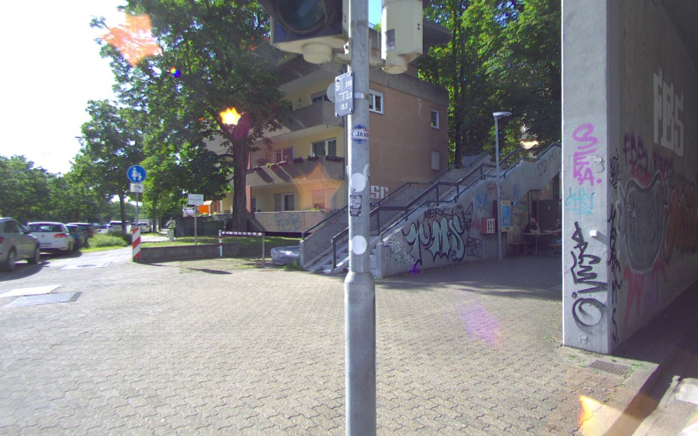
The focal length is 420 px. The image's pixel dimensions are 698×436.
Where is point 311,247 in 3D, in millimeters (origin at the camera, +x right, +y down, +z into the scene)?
(-1104, 843, 12301)

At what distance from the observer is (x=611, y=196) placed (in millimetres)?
4489

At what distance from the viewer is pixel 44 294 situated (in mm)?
8604

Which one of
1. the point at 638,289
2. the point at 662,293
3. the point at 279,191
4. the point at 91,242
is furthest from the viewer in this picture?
the point at 279,191

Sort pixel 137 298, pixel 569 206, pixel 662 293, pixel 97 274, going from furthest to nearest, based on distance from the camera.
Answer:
pixel 97 274, pixel 137 298, pixel 662 293, pixel 569 206

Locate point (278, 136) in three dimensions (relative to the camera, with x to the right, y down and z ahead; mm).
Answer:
(-4268, -4757, 25422)

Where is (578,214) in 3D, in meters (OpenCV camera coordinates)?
(2.66, -0.04, 4.72)

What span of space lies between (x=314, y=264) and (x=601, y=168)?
8755 mm

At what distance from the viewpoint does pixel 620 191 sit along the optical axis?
15.2 feet

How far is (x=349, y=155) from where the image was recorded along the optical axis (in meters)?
22.5

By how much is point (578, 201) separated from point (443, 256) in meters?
6.90

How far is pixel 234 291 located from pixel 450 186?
1139 cm

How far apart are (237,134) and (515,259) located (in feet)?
49.7

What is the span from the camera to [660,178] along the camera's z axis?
6.34 metres

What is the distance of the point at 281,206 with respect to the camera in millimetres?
27160

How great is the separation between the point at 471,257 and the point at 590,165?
26.8ft

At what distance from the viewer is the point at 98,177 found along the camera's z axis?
2959 cm

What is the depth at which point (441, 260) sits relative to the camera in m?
11.5

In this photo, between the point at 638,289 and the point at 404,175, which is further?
the point at 404,175

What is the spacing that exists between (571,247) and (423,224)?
20.3 ft

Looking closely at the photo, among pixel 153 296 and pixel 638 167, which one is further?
pixel 153 296

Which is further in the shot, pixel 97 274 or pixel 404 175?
pixel 404 175

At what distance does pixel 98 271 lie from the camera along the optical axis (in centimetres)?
1255
